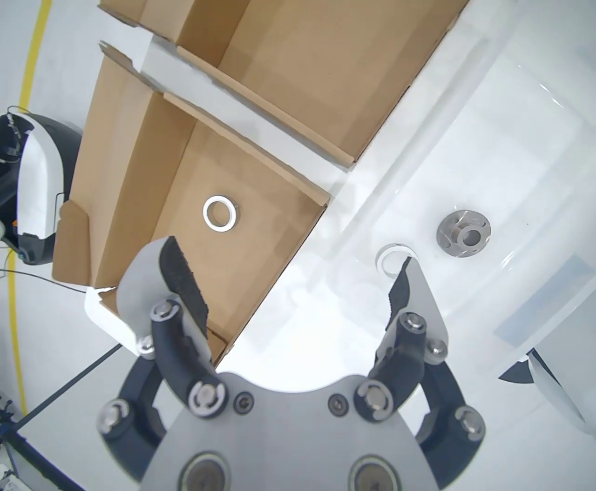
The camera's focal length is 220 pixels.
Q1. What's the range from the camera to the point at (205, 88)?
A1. 27.5 cm

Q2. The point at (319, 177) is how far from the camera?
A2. 27.7 cm

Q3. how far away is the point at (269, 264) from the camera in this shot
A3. 32.3 cm

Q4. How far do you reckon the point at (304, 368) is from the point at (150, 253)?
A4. 35.5 cm

